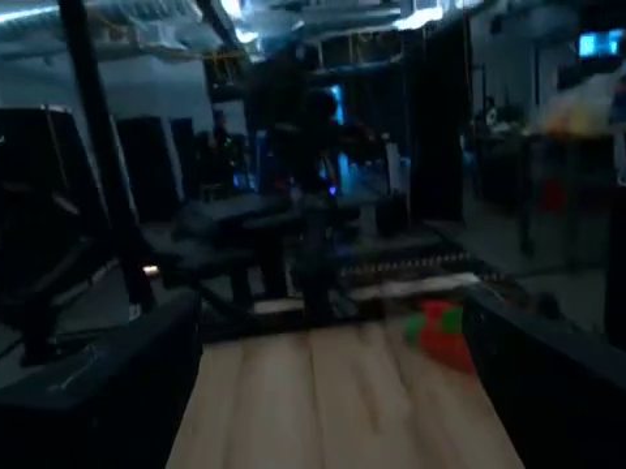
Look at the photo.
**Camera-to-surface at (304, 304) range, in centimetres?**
approximately 90.9 cm

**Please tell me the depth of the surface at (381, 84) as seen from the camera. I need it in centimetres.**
approximately 418.8 cm

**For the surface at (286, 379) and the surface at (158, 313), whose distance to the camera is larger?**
the surface at (286, 379)

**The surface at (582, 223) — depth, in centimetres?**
approximately 287.6 cm

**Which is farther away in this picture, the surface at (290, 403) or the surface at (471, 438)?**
the surface at (290, 403)

